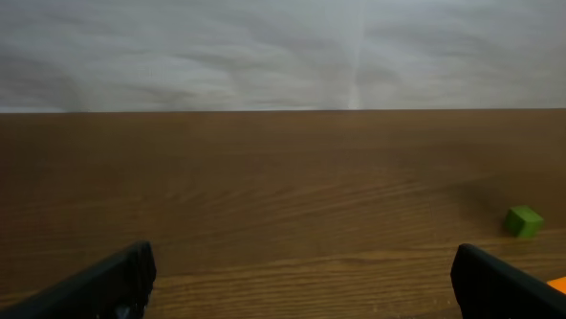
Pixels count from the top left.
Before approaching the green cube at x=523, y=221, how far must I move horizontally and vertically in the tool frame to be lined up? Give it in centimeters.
25.2 centimeters to the right, then 16.6 centimeters down
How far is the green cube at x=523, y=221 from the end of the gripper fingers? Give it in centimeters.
approx. 38.1 centimeters
